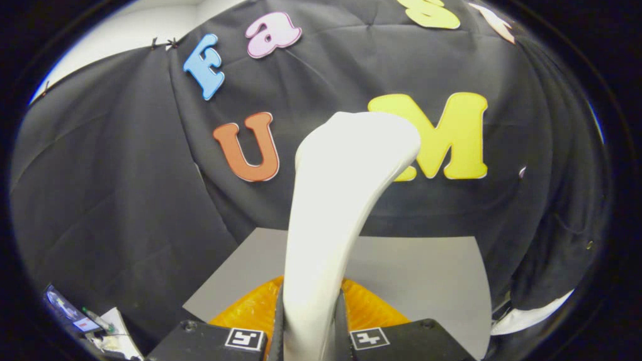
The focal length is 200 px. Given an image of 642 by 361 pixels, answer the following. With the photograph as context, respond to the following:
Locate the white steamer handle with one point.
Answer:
(338, 220)

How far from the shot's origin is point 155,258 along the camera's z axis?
22.80 inches

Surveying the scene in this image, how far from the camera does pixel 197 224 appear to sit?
814mm

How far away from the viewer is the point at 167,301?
1.816 ft

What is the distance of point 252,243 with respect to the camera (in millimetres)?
434

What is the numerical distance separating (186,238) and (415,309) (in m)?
0.935

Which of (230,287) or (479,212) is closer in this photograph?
(230,287)

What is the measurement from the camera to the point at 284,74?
59.0 centimetres

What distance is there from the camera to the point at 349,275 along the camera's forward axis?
0.308 metres

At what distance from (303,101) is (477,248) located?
66.9cm

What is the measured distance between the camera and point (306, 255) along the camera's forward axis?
0.359 feet

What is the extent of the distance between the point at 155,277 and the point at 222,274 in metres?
0.618

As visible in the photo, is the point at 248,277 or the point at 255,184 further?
the point at 255,184

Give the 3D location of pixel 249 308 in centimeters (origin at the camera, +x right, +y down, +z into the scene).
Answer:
(-3.8, 7.7, 8.2)

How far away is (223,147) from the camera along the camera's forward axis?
813 millimetres

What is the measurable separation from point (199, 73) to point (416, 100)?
84.9cm

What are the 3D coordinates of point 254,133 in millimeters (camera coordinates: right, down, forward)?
(-254, -216, 741)

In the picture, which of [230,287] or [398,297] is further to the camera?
[230,287]
